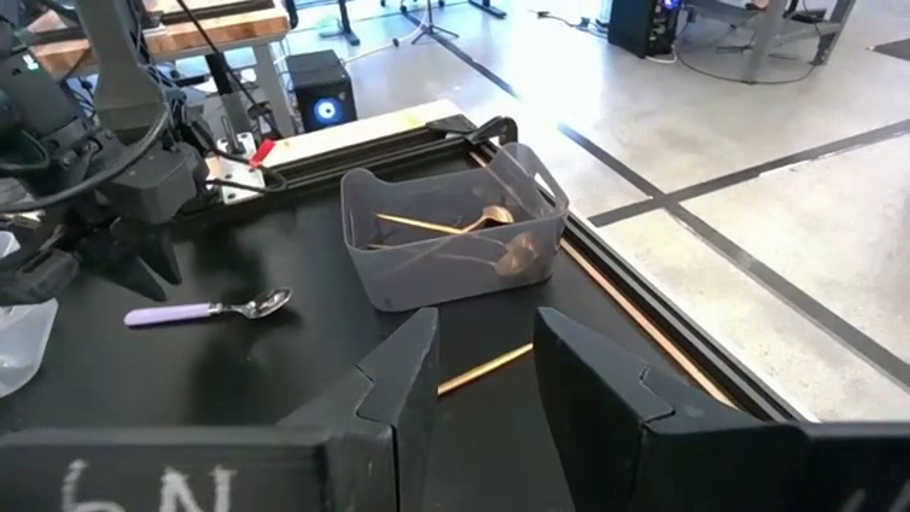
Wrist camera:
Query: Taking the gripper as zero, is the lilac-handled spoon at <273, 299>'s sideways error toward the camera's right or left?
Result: left
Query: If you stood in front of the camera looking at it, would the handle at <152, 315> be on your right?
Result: yes
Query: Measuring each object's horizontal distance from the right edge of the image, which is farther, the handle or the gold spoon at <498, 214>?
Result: the handle
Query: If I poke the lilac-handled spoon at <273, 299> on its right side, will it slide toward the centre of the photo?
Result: no
